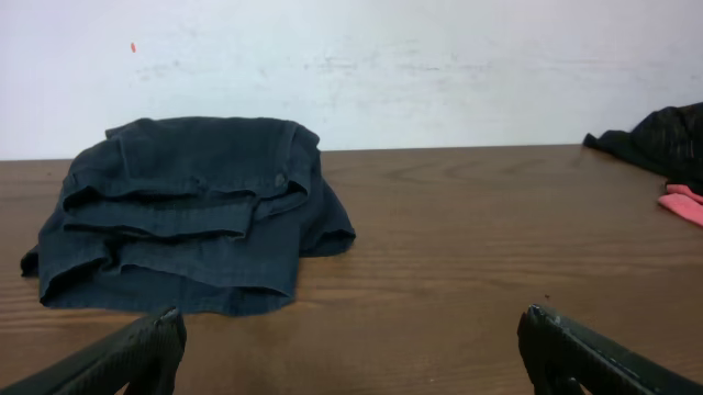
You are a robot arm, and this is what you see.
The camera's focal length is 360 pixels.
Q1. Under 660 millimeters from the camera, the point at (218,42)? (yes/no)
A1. Yes

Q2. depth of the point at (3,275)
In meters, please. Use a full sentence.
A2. The camera sees the point at (3,275) at a depth of 0.340 meters.

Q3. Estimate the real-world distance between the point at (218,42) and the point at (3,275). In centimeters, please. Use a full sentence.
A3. Taking depth into account, the point at (218,42) and the point at (3,275) are 37.6 centimeters apart.

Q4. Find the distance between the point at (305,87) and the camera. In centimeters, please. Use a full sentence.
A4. The point at (305,87) lies at roughly 56.7 centimeters from the camera.

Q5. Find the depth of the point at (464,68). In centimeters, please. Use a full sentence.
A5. Seen from the camera, the point at (464,68) lies at a depth of 59.1 centimeters.

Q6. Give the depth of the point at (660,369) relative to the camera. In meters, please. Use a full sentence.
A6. From the viewpoint of this photo, the point at (660,369) is 0.061 meters away.

